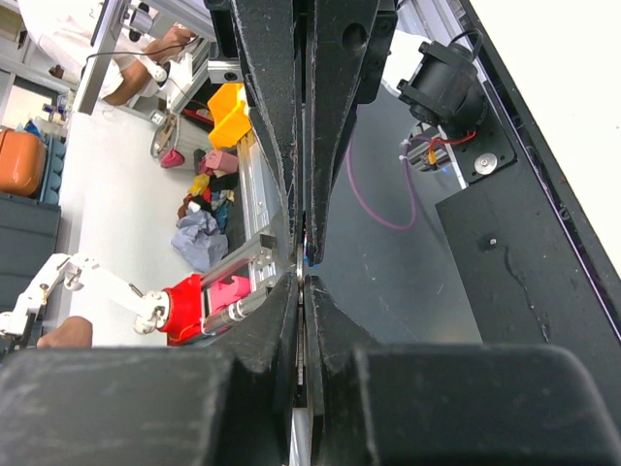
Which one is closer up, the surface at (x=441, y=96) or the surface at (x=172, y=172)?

The surface at (x=441, y=96), by the look of it.

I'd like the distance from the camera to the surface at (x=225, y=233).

Roughly 246.3 centimeters from the viewpoint.

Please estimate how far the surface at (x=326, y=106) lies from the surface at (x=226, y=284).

Straight line: 80.2 centimeters.

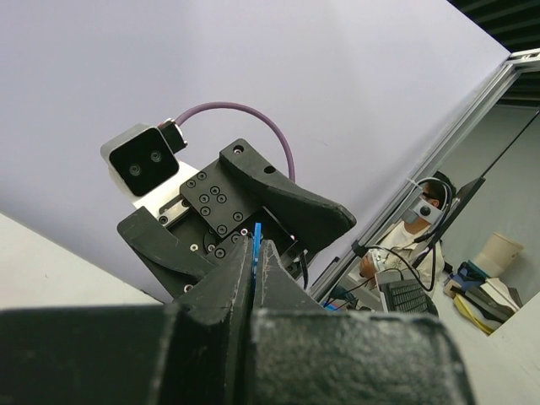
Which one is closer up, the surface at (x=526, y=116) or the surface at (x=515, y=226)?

The surface at (x=515, y=226), by the look of it.

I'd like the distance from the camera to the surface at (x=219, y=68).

Roughly 70.8 centimeters from the viewpoint.

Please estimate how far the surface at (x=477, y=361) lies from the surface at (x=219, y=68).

Straight line: 248.5 centimeters.

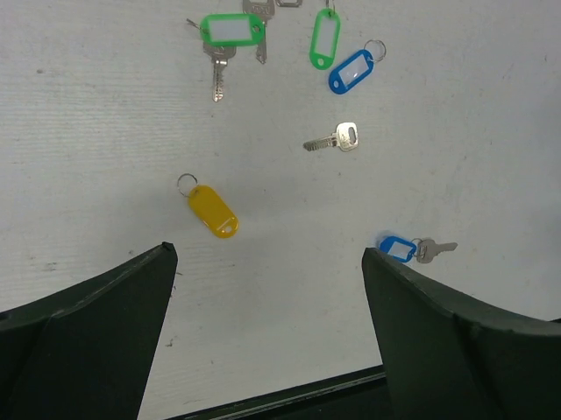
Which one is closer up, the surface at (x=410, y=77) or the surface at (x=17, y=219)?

The surface at (x=17, y=219), by the look of it.

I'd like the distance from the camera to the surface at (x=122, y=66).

Roughly 23.7 centimeters from the viewpoint.

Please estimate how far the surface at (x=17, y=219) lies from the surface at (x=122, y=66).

Straight line: 12.5 centimeters.

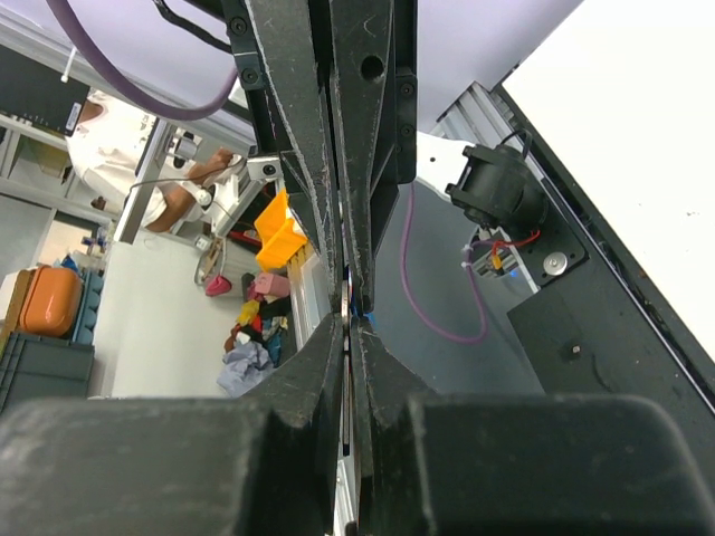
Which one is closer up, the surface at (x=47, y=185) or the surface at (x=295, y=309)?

The surface at (x=295, y=309), by the look of it.

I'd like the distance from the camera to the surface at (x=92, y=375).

Roughly 203.8 centimeters from the viewpoint.

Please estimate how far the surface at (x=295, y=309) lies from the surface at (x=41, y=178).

Straight line: 236.3 centimeters.

